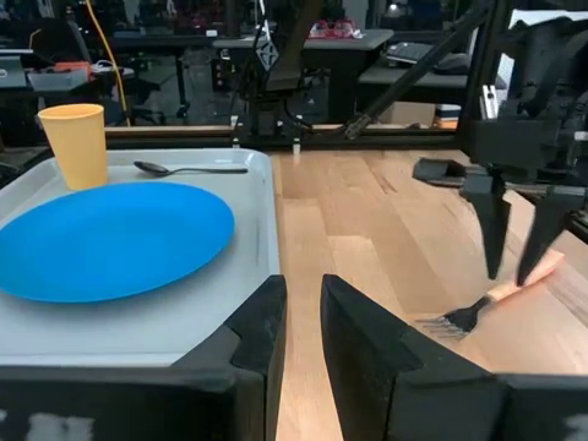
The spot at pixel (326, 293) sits 3.8 inches from the camera.
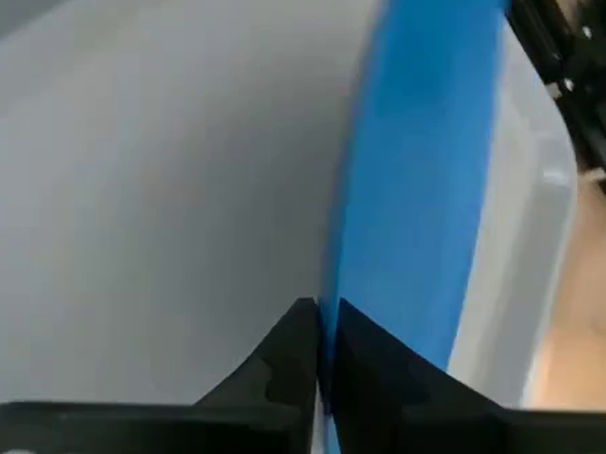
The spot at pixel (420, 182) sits 5.6 inches from the camera.
